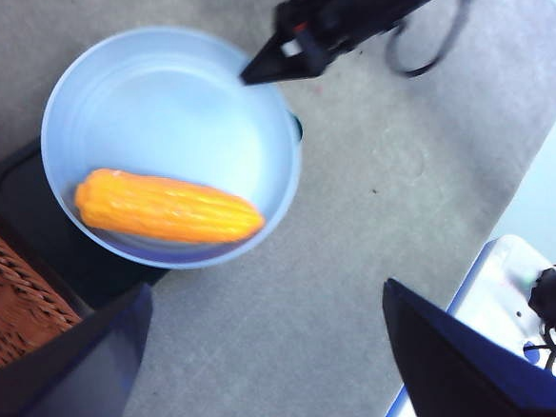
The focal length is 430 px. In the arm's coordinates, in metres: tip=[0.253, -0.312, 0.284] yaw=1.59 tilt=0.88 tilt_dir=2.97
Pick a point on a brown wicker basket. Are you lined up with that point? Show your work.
Brown wicker basket: pixel (10, 312)
Going straight down, the gripper lands at: (196, 378)
Gap right in the image ~ -0.137 m
Gap up in the image ~ 0.038 m
Image right, in the arm's axes = (cos(yaw), sin(yaw)) = (cos(1.59), sin(1.59)) = (-0.019, 1.000)
Image up, in the arm's axes = (-sin(yaw), cos(yaw)) = (-1.000, -0.019)
Move = gap right * image right + gap up * image up = -0.137 * (-0.019, 1.000) + 0.038 * (-1.000, -0.019) = (-0.035, -0.138) m
New position = tip + move = (0.253, -0.312) + (-0.035, -0.138) = (0.218, -0.450) m
Length of the move = sqrt((-0.035)**2 + (-0.138)**2) = 0.142 m
Lined up (within 0.02 m)? 0.142 >= 0.02, so no
